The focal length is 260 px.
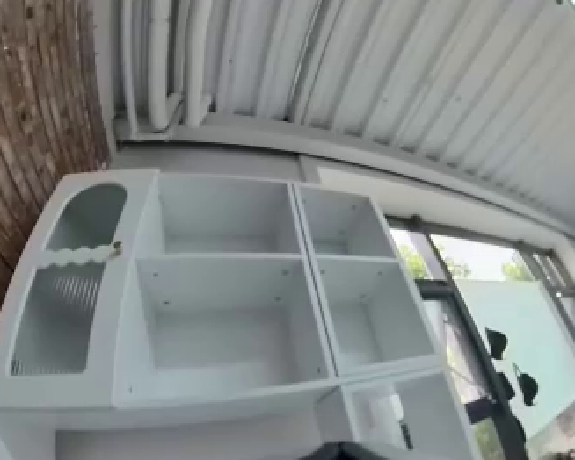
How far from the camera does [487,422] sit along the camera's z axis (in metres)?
0.920

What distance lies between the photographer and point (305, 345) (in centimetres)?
58.6

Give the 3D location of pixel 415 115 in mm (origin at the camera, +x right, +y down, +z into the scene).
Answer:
(832, -831, 1717)

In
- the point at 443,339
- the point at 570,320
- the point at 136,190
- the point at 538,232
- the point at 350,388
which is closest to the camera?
the point at 350,388

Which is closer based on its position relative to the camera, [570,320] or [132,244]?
[132,244]

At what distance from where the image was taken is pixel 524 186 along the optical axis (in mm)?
2204

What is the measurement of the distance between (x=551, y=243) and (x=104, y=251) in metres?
4.152

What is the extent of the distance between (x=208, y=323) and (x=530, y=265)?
3.162 metres

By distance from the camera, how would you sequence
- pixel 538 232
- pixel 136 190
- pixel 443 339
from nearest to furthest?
pixel 136 190, pixel 443 339, pixel 538 232

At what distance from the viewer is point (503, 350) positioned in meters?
1.283

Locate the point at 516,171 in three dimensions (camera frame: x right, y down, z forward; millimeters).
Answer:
(2109, -719, 2066)

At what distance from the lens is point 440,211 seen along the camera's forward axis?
6.522 feet

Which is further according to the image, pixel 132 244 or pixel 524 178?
pixel 524 178

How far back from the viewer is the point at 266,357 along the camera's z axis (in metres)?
0.671

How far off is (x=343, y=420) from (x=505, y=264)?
259.9 centimetres

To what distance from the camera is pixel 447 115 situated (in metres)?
1.711

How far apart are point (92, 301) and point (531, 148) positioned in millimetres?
3064

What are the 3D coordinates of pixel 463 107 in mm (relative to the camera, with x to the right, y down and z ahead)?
(1182, -950, 1668)

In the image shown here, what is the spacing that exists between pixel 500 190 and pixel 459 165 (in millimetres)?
572

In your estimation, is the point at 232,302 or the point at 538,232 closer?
the point at 232,302

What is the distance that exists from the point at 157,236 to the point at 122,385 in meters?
0.468

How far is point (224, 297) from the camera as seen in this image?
2.309 ft

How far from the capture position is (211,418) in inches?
19.54
